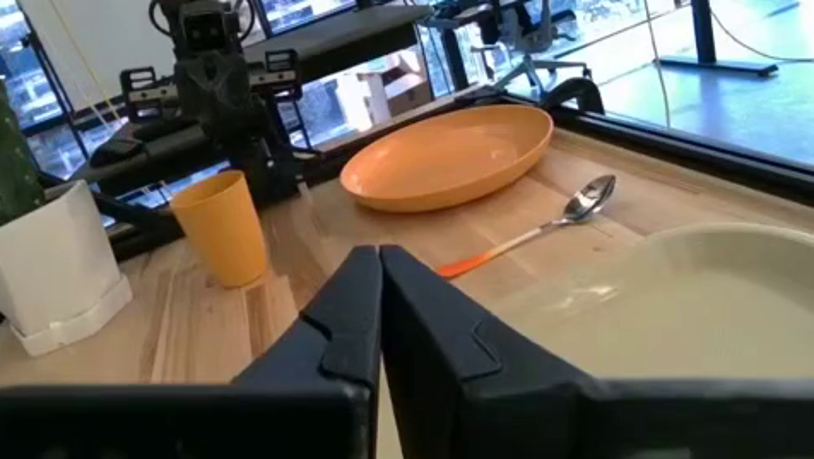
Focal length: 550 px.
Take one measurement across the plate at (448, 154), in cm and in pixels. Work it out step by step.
Actual span ≈ 23.9 cm
Opposite edges: (348, 191), (552, 128)
Apparent span = √((552 − 348)² + (191 − 128)²) = 214 px
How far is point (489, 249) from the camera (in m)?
0.47
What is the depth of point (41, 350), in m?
0.57
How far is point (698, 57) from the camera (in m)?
3.12
